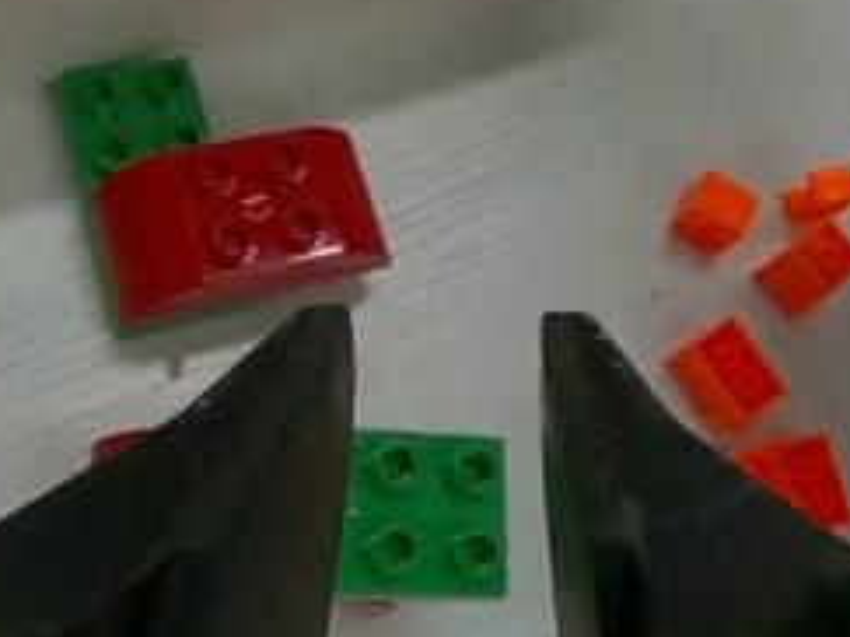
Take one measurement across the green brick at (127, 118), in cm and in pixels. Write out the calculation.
Physical span ≈ 3.2 cm
Endpoints: (63, 135), (199, 101)
Apparent span = sqrt((199 - 63)^2 + (135 - 101)^2) = 140 px
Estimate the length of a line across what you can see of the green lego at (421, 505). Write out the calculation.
Physical span ≈ 3.0 cm
Endpoints: (421, 435), (421, 596)
Apparent span = 596 - 435 = 161 px
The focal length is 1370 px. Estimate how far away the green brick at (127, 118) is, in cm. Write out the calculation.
Distance = focal length * physical span / apparent span = 1370 * 3.2 / 140 = 31.3 cm
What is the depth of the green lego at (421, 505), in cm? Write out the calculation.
Distance = focal length * physical span / apparent span = 1370 * 3.0 / 161 = 25.5 cm
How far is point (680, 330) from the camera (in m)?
0.354
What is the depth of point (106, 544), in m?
0.084
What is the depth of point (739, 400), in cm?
34.2
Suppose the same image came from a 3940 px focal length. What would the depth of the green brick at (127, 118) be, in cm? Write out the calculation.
Distance = focal length * physical span / apparent span = 3940 * 3.2 / 140 = 90.1 cm
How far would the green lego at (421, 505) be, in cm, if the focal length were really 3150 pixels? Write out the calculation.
Distance = focal length * physical span / apparent span = 3150 * 3.0 / 161 = 58.7 cm
